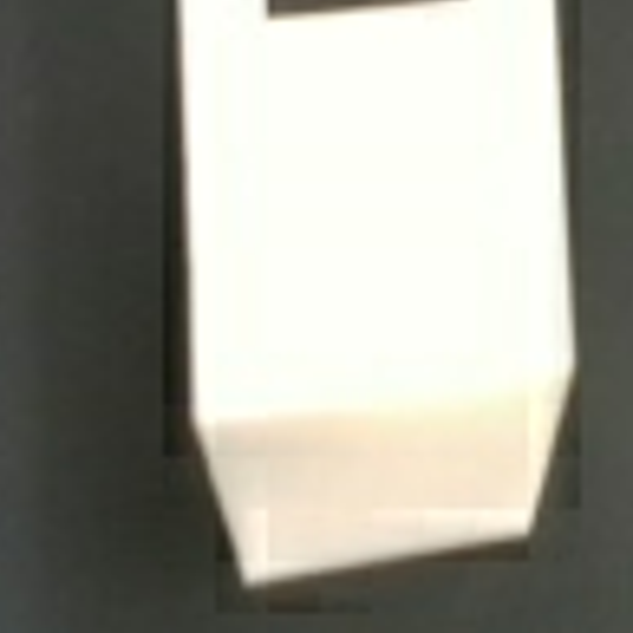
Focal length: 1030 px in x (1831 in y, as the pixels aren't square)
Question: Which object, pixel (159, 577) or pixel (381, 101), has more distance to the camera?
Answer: Pixel (159, 577), it's more distant.

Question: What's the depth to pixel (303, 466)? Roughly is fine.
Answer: Roughly 103 millimeters.

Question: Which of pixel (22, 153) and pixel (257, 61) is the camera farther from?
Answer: It would be pixel (22, 153).

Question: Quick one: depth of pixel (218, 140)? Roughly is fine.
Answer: Its depth is about 97 millimeters.

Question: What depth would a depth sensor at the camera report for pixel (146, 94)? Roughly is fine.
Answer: Approximately 133 millimeters.

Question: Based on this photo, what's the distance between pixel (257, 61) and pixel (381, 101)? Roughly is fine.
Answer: approx 12 millimeters

